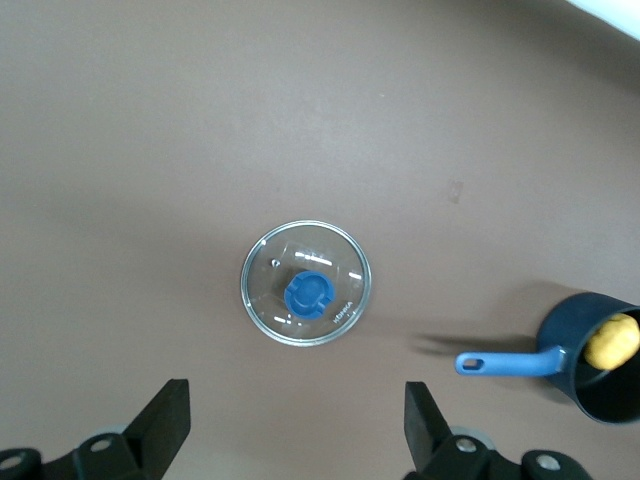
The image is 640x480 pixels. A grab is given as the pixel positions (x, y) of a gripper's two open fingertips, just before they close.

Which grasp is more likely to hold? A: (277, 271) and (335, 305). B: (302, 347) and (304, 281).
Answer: A

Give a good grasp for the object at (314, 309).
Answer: [[276, 299], [337, 278]]

